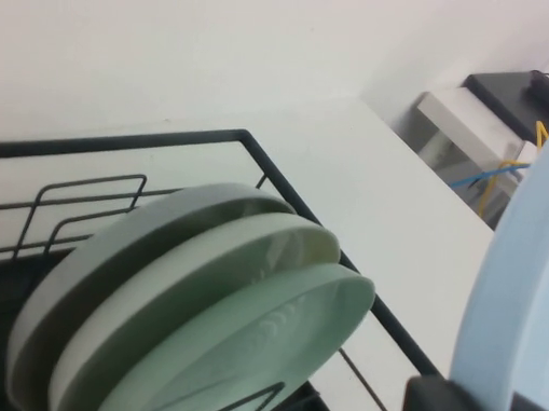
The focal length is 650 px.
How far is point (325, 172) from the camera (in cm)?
73.5
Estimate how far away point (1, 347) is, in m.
0.424
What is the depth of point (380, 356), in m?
0.582
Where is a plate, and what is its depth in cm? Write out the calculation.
Pixel: (93, 272)
Endpoints: (7, 375), (240, 184)
Size in pixels = √((240 − 7)² + (375 − 184)²) = 301 px
Real size ≈ 14.9 cm
Distance from the camera = focal length × real size ÷ size in pixels = 650 × 14.9 ÷ 301 = 32.2 cm
